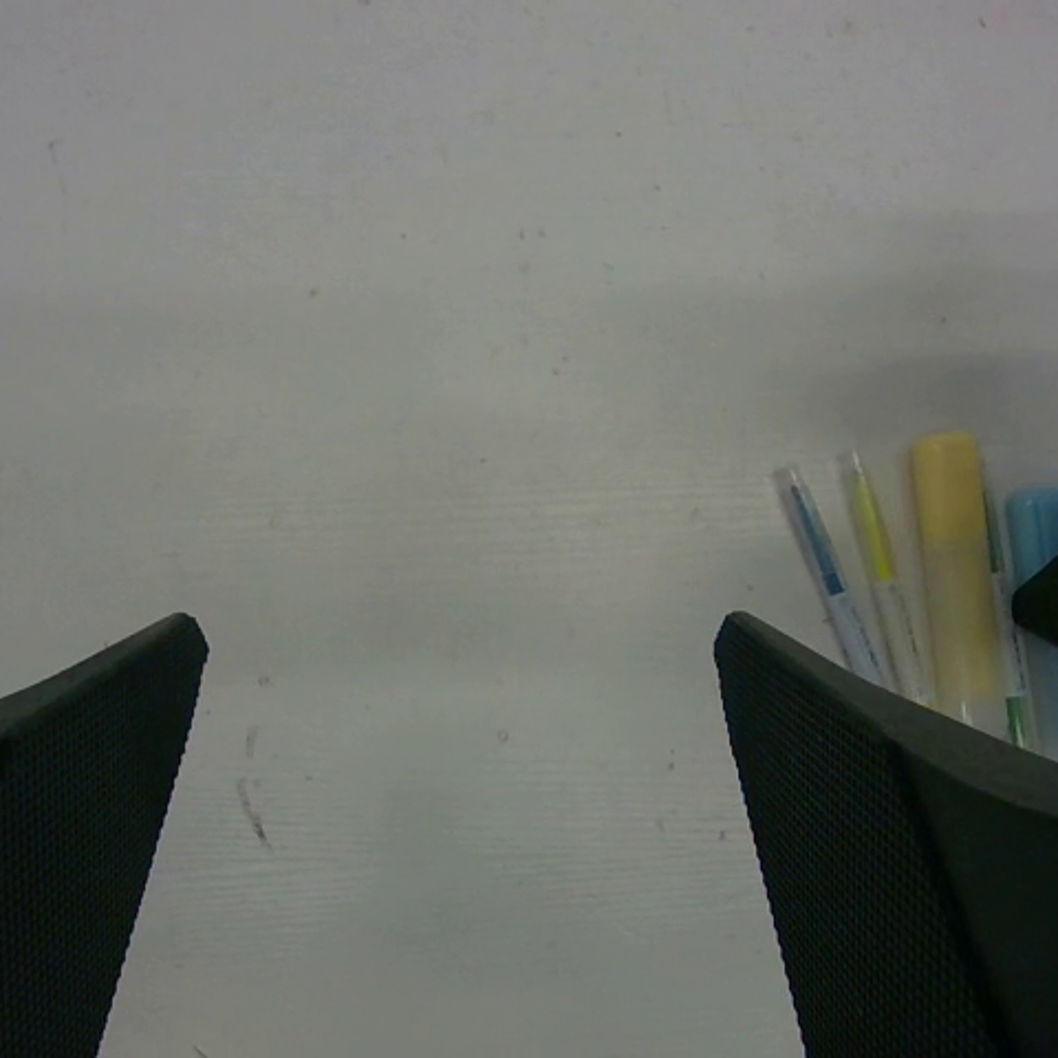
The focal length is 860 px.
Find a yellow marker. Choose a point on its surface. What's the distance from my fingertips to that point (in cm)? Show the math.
Where the fingertips would meet: at (449, 678), depth ≈ 14.8 cm
Yellow marker: at (951, 490), depth ≈ 32.6 cm
Ahead = object depth − fingertip depth = 32.6 − 14.8 = 17.8 cm
Right of the fingertips ≈ 18.2 cm
Down from the fingertips ≈ -4.2 cm
Total distance = √(ahead² + right² + down²) = √(17.8² + 18.2² + (-4.2)²) = 25.8 cm
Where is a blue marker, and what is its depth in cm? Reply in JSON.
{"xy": [807, 527], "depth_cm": 33.7}
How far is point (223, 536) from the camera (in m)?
0.330
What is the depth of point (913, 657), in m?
0.333
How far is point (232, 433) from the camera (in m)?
0.334
